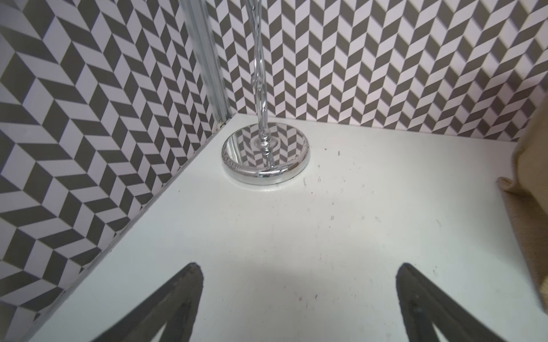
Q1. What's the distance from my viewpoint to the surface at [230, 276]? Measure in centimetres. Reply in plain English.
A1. The estimated depth of the surface at [230, 276] from the camera is 21.0 centimetres.

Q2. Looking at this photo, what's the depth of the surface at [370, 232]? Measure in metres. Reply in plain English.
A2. Relative to the camera, the surface at [370, 232] sits at a depth of 0.246 metres.

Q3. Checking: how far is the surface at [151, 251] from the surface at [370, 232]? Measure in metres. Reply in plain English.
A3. The 3D distance between the surface at [151, 251] and the surface at [370, 232] comes to 0.273 metres.

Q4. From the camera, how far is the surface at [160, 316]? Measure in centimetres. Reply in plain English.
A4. The surface at [160, 316] has a depth from the camera of 6.7 centimetres.

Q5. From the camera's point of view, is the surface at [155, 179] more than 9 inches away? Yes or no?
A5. yes

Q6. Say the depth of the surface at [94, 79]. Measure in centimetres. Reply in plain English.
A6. The estimated depth of the surface at [94, 79] from the camera is 25.7 centimetres.

